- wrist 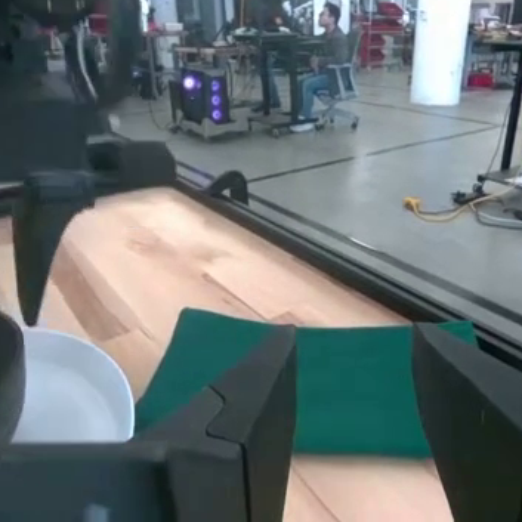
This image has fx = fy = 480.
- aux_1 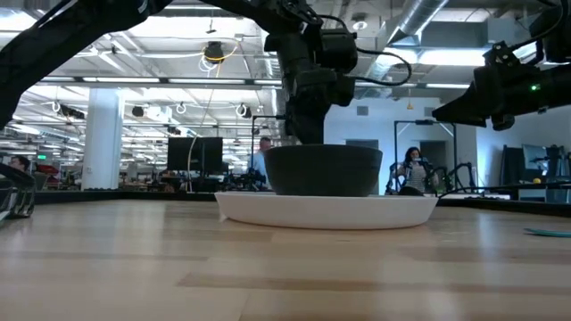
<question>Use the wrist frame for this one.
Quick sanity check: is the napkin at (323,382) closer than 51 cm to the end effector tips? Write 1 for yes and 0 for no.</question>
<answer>1</answer>
